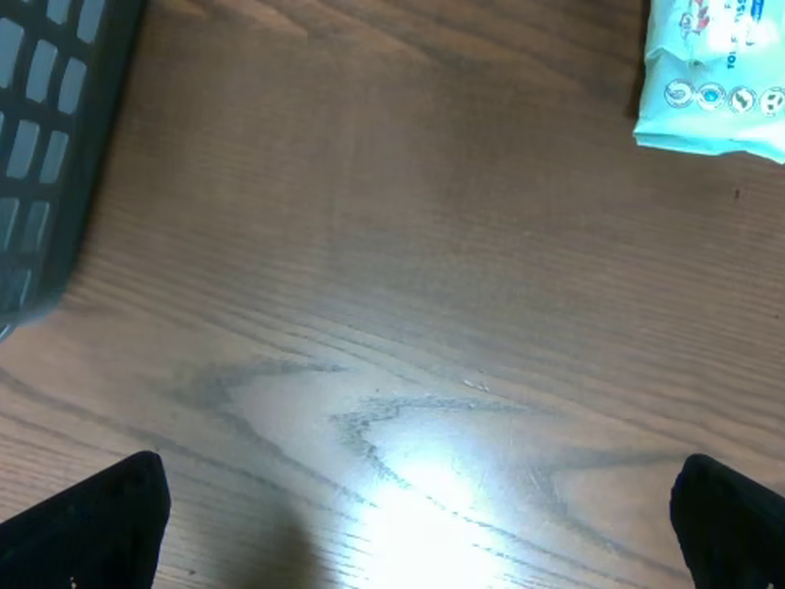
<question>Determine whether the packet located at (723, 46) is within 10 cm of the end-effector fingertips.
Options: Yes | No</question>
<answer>No</answer>
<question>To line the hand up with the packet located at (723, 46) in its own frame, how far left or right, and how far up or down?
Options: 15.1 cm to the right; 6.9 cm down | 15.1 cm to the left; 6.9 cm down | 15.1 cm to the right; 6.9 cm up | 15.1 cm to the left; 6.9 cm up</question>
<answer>15.1 cm to the right; 6.9 cm up</answer>
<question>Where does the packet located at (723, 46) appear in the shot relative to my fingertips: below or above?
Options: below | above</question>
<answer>above</answer>
